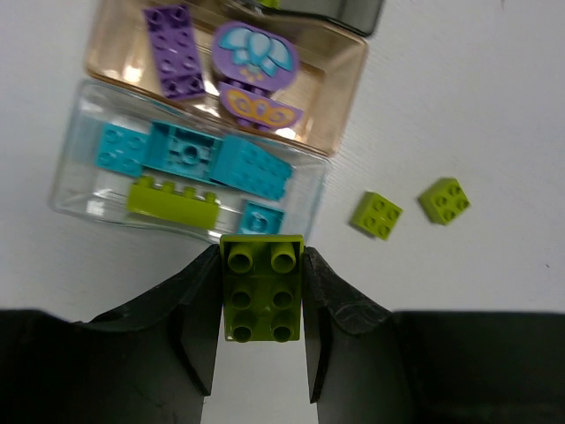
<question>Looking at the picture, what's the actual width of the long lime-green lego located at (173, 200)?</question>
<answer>0.022 m</answer>
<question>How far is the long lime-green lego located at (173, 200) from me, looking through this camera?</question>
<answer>0.245 m</answer>
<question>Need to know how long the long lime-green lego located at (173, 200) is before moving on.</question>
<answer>0.063 m</answer>
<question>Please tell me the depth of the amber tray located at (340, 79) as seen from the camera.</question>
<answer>0.254 m</answer>
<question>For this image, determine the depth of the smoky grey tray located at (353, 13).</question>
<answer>0.256 m</answer>
